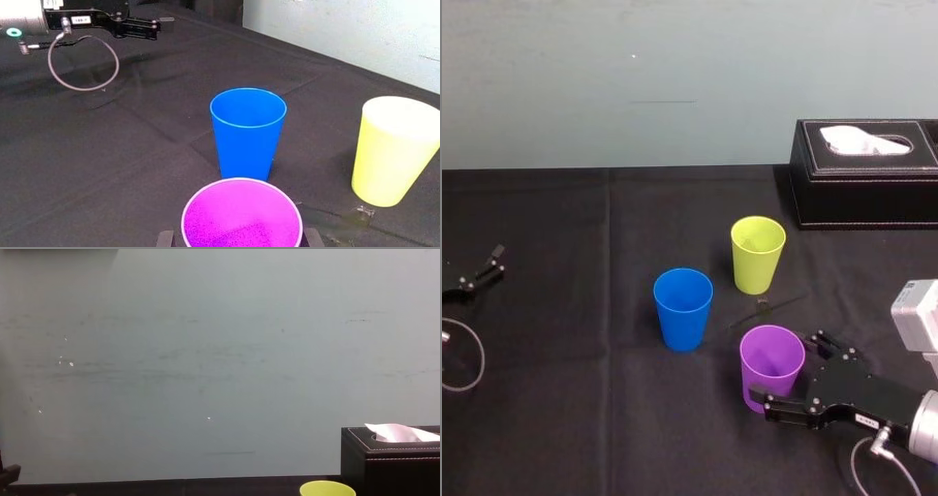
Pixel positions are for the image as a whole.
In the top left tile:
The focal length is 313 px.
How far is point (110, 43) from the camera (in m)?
0.615
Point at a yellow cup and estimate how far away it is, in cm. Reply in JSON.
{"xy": [397, 151], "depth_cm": 23.3}
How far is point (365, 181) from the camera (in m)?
0.271
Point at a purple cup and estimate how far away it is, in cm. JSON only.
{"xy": [241, 239], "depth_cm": 21.8}
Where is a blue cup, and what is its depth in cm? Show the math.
Pixel: (247, 132)
Edges: (213, 131), (280, 135)
Size in pixels = sqrt((280 - 213)**2 + (135 - 131)**2) = 67 px
True size ~ 5.5 cm
Depth = focal length * true size / size in pixels = 313 * 5.5 / 67 = 25.7 cm
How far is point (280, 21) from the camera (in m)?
0.935
